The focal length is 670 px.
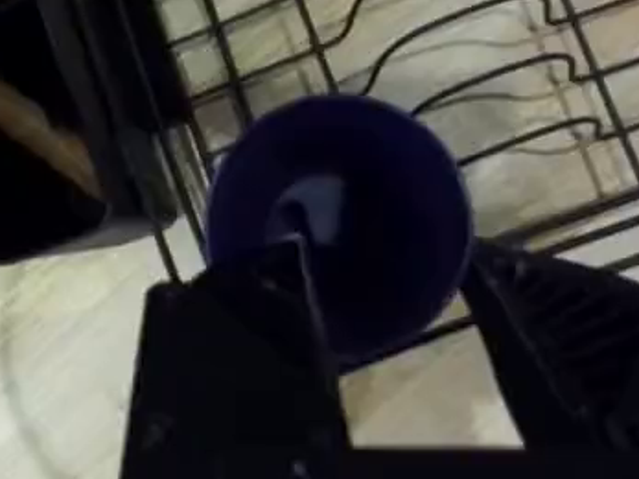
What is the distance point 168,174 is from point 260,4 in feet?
0.335

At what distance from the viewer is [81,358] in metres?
0.308

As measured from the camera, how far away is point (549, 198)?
0.323m

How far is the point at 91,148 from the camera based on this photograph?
18.7 centimetres

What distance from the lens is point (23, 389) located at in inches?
12.02

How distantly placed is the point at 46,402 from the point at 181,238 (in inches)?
3.94

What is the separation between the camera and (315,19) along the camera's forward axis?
0.319 m

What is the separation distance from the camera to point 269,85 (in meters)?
0.316

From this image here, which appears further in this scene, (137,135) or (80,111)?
(137,135)

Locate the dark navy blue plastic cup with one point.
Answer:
(341,220)

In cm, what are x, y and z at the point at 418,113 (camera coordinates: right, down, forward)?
(4.5, -5.9, 31.7)

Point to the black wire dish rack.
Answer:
(422,2)

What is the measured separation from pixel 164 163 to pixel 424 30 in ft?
0.457

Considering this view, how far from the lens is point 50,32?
183 millimetres

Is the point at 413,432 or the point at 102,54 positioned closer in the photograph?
the point at 102,54

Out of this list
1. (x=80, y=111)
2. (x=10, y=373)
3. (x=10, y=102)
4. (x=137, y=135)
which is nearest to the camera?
(x=80, y=111)

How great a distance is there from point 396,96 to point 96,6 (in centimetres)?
14.4

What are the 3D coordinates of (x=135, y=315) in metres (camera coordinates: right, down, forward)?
(-0.087, 0.036, 0.310)

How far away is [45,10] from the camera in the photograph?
184mm
